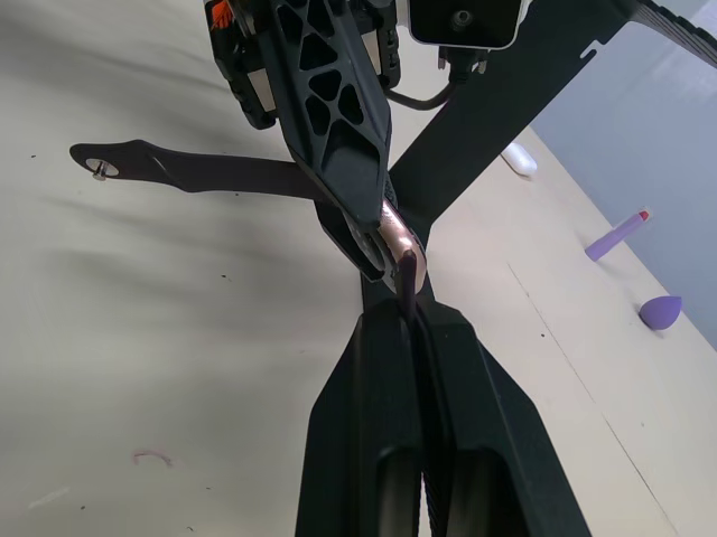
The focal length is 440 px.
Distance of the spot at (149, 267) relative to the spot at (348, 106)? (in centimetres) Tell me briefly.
11.2 cm
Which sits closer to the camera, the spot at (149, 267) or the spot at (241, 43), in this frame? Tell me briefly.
The nearer one is the spot at (241, 43).
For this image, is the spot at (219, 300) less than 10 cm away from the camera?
No
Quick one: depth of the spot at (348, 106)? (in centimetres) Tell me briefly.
It's 10.6 cm away.
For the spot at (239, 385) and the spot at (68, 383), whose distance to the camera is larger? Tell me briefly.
The spot at (239, 385) is further.
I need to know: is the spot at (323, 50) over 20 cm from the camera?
No
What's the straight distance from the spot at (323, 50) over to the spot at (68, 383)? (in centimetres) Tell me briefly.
12.2 cm or so.
